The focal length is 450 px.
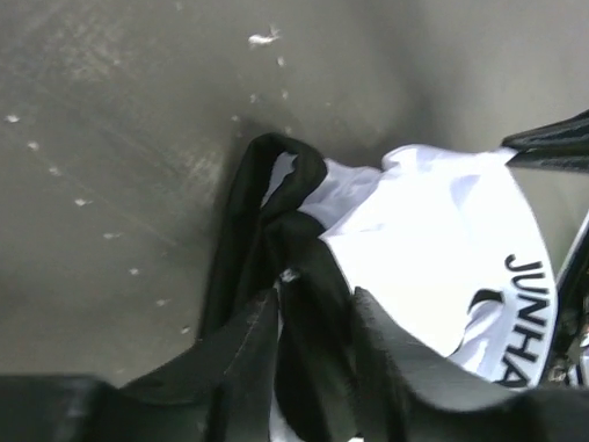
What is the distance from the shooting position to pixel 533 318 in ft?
0.810

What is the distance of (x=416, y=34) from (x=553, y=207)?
0.197 m

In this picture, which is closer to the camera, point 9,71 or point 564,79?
point 9,71

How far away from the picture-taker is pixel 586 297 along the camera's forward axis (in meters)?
0.359

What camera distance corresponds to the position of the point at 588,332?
39.3 centimetres

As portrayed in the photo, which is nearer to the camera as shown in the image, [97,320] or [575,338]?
[97,320]

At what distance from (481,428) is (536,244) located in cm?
21.5

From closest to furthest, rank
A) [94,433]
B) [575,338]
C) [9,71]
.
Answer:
[94,433] → [9,71] → [575,338]

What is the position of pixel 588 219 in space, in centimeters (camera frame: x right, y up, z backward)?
(25.1, 0.1, -37.4)

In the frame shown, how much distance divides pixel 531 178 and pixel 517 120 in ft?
0.154

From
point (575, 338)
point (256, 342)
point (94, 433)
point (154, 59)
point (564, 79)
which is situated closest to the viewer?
point (94, 433)

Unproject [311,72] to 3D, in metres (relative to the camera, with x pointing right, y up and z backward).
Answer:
(0.007, 0.058, -0.180)

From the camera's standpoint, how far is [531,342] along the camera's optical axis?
0.808ft

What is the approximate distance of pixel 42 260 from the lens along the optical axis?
0.134m

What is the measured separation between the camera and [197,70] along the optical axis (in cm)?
15.3

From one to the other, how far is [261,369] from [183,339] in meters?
0.081

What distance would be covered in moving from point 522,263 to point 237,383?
0.659 ft

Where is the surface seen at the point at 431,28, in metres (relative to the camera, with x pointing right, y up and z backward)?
(0.066, 0.092, -0.218)

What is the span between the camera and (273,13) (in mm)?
165

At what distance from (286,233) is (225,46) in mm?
67

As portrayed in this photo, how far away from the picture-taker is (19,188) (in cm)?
12.8

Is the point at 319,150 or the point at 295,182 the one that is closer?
the point at 295,182

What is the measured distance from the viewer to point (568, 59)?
0.306 metres
